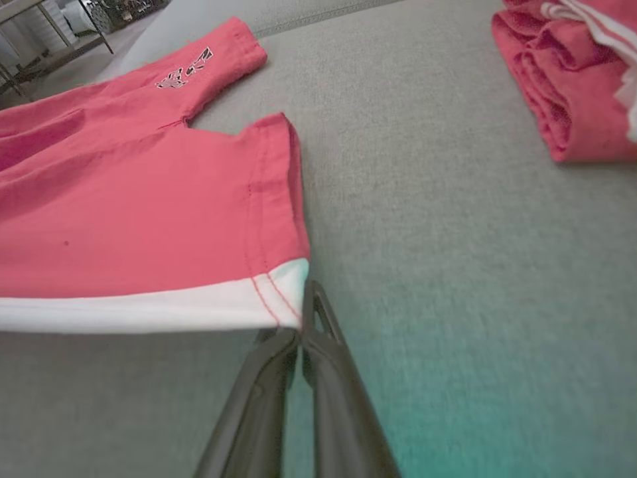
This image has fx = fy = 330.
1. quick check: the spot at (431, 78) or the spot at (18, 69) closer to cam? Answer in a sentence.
Of the spot at (431, 78) and the spot at (18, 69), the lower depth value goes to the spot at (431, 78).
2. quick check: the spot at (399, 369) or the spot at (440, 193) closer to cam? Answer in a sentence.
Of the spot at (399, 369) and the spot at (440, 193), the lower depth value goes to the spot at (399, 369).
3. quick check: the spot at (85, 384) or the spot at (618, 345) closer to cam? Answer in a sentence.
Of the spot at (85, 384) and the spot at (618, 345), the lower depth value goes to the spot at (618, 345).
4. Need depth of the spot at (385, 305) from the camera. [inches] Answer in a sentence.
The spot at (385, 305) is at a depth of 5.3 inches.
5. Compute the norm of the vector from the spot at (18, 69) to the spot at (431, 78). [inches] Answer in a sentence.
The distance of the spot at (18, 69) from the spot at (431, 78) is about 129.6 inches.
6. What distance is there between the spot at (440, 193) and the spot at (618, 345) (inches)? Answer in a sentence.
The real-world distance between the spot at (440, 193) and the spot at (618, 345) is approximately 3.4 inches.
